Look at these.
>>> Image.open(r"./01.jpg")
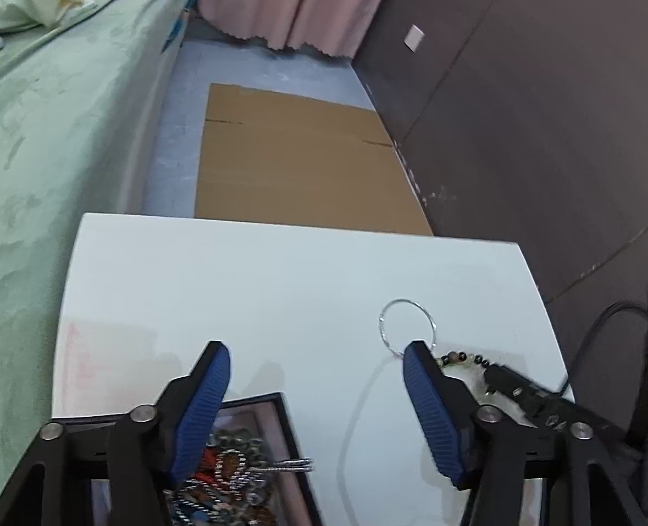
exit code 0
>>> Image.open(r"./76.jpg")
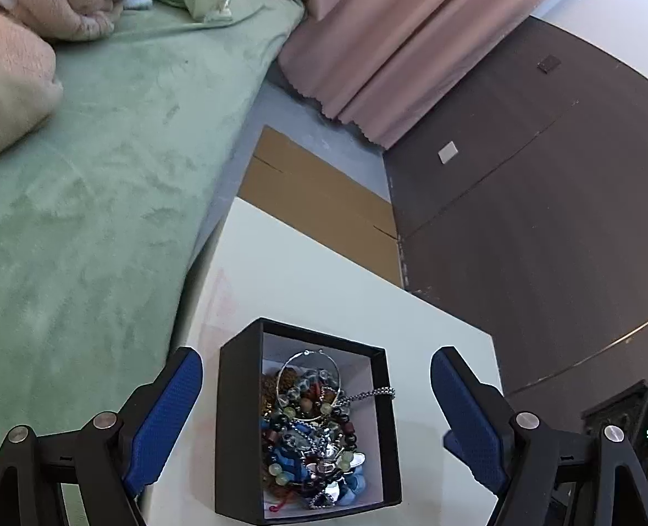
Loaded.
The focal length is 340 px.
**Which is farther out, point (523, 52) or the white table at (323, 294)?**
Point (523, 52).

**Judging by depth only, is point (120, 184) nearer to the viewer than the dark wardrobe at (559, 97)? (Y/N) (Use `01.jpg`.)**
Y.

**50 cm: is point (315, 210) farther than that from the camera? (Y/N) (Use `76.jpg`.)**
Y.

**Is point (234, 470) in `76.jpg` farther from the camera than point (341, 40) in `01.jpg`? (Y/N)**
N.

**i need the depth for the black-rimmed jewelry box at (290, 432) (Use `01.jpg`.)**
13 cm.

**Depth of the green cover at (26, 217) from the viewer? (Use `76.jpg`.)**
16 cm.

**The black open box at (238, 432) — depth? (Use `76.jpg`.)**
17 cm.

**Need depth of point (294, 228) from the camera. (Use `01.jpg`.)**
26 cm.

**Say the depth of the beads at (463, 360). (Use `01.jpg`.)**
24 cm.

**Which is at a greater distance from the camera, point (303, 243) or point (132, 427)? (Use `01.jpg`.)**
Point (303, 243).

